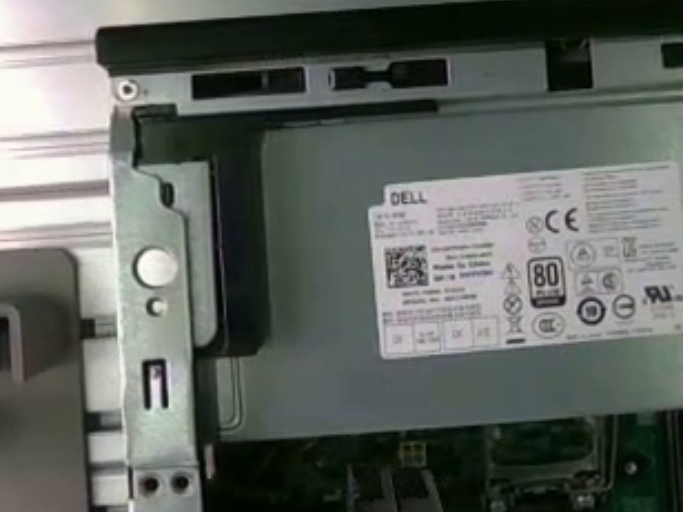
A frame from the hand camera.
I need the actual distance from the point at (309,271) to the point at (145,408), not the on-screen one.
5.0 cm.
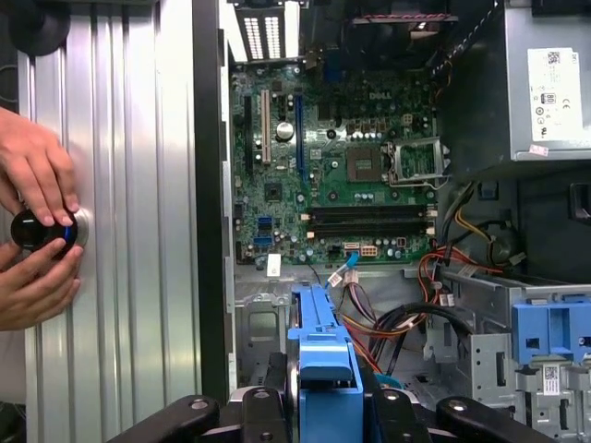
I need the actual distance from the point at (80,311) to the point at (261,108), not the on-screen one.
33.8 cm.
